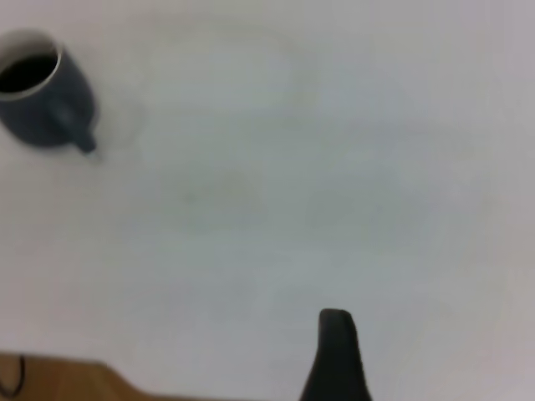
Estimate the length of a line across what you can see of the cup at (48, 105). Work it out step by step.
True size ≈ 10.6 cm
Edge pixels: (48, 35), (48, 147)
Size in the image = 147 - 35 = 112 px
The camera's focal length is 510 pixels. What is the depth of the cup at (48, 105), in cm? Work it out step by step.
Depth = focal length × true size / size in the image = 510 × 10.6 / 112 = 48.3 cm
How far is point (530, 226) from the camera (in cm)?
49.6
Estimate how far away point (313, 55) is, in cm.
57.7
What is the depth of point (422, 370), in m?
0.442
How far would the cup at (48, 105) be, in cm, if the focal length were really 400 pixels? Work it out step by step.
Depth = focal length × true size / size in the image = 400 × 10.6 / 112 = 37.9 cm
